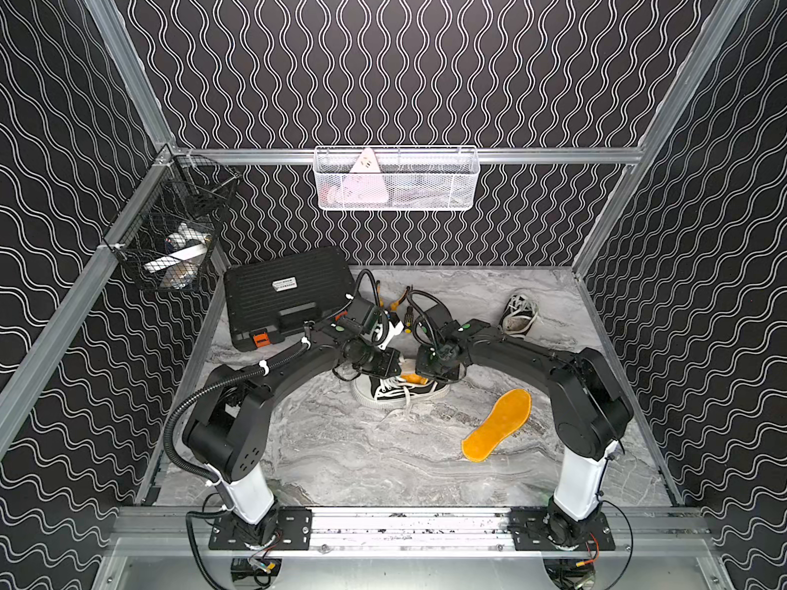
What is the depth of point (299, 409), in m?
0.925
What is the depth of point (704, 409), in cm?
76.3
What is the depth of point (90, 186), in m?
0.705
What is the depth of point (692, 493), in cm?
80.7
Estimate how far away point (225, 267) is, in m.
1.240
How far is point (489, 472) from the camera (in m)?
0.835
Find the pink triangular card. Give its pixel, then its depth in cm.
(356, 189), 89.6 cm
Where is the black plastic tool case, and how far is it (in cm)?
(266, 300), 105.7 cm
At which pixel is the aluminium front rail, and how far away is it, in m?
(145, 533), 0.756 m
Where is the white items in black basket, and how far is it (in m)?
(178, 269), 0.839 m
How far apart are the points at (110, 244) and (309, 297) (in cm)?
48.2
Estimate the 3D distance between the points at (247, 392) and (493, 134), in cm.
83.4
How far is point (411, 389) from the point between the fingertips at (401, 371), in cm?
4.8
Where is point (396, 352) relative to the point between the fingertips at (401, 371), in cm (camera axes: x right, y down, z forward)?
-1.4, -5.7, -9.0
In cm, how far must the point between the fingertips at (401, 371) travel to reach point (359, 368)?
14.2
